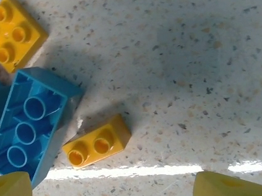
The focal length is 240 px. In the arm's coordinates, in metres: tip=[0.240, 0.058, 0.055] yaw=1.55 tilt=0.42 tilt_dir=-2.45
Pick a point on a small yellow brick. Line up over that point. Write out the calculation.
Small yellow brick: pixel (96, 143)
Spot straight below the gripper: (134, 142)
Gap right in the picture ≈ -0.015 m
Gap up in the picture ≈ 0.006 m
Picture right, in the arm's axes = (cos(yaw), sin(yaw)) = (cos(1.55), sin(1.55)) = (0.021, 1.000)
Picture up, in the arm's axes = (-sin(yaw), cos(yaw)) = (-1.000, 0.021)
Move = gap right · picture right + gap up · picture up = -0.015 · (0.021, 1.000) + 0.006 · (-1.000, 0.021) = (-0.006, -0.015) m
New position = tip + move = (0.240, 0.058) + (-0.006, -0.015) = (0.234, 0.043) m
Distance to move = √((-0.006)² + (-0.015)²) = 0.016 m
Lined up before the move (within 0.02 m)? 0.016 < 0.02, so yes
